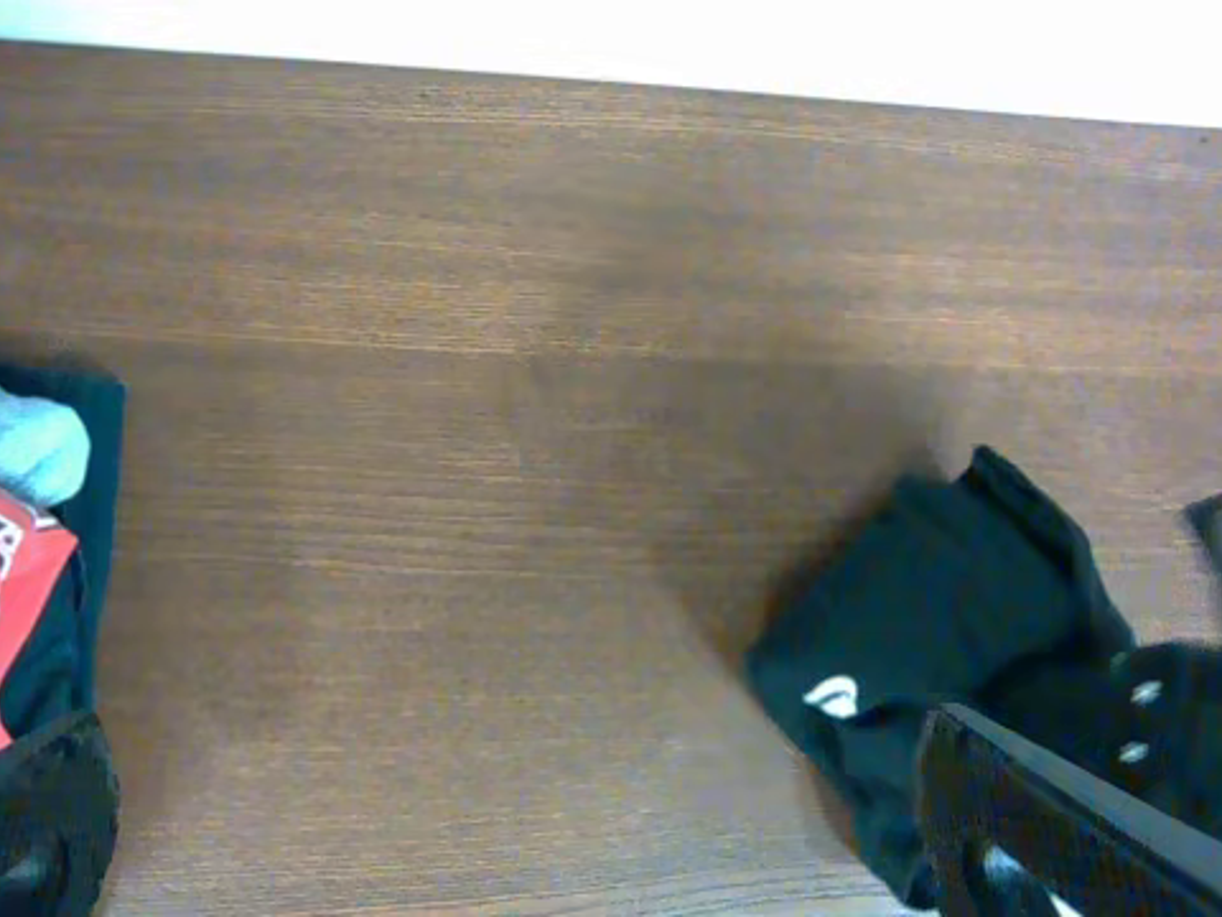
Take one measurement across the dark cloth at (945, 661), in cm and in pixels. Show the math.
Real size ≈ 14.7 cm
Endpoints: (832, 780), (1075, 526)
Size in the image = √((1075 − 832)² + (780 − 526)²) = 352 px
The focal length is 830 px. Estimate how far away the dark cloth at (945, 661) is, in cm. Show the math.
Distance = focal length × real size ÷ size in the image = 830 × 14.7 ÷ 352 = 34.7 cm
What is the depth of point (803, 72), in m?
0.415
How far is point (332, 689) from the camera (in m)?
0.354
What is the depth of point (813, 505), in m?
0.395
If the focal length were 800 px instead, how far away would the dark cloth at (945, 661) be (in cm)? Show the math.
Distance = focal length × real size ÷ size in the image = 800 × 14.7 ÷ 352 = 33.4 cm
